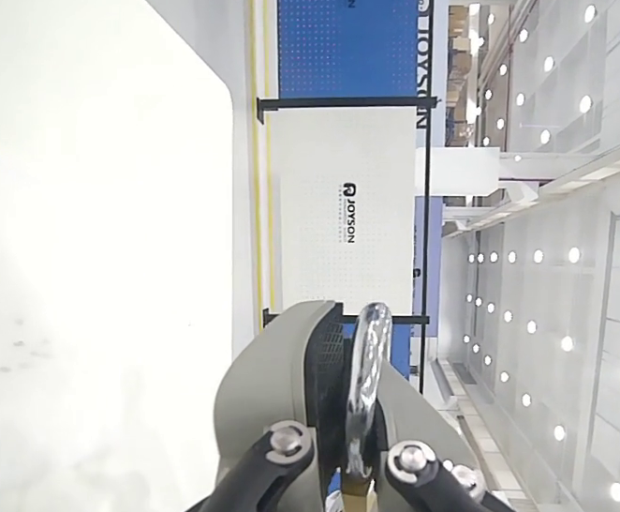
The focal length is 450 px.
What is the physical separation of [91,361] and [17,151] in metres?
0.16

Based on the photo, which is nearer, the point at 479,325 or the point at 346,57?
the point at 346,57

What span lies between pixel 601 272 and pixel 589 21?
536.5 centimetres

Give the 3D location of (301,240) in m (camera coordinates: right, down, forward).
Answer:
(-0.057, -0.101, 3.221)

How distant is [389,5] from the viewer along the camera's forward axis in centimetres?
307.1

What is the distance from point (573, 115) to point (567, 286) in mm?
3896

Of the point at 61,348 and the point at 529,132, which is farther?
the point at 529,132

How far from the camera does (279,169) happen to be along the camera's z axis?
10.617 feet

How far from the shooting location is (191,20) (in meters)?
2.29

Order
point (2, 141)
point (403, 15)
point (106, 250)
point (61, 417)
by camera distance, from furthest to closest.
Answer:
point (403, 15), point (106, 250), point (61, 417), point (2, 141)

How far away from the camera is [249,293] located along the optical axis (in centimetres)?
299.8

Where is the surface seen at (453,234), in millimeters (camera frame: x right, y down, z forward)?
(3931, -599, 12286)

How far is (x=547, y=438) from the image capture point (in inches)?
379.02

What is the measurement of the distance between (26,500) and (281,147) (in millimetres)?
3068

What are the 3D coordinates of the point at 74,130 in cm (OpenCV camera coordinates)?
(-16.9, -8.8, 35.9)

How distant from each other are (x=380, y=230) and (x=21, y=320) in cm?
290.5

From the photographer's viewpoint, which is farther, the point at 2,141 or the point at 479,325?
the point at 479,325

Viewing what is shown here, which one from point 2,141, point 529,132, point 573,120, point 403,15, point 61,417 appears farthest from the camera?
point 529,132

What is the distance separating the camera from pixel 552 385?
9836 millimetres

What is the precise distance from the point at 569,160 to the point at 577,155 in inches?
8.27

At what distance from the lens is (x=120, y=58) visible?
0.42m

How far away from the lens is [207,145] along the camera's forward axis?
0.61 m

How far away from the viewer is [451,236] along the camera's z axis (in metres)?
12.32
